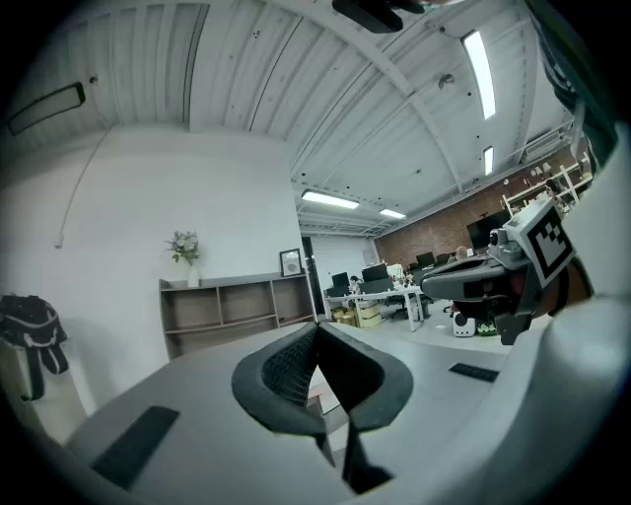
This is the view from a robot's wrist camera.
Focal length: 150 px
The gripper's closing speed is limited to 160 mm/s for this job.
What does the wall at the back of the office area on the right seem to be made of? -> It seems to be made of brick.
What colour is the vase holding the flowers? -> The vase is white.
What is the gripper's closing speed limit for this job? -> The gripper's closing speed is limited to 160 mm/s.
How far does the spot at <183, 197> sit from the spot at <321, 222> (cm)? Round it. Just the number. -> 335
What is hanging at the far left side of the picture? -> A black and grey backpack
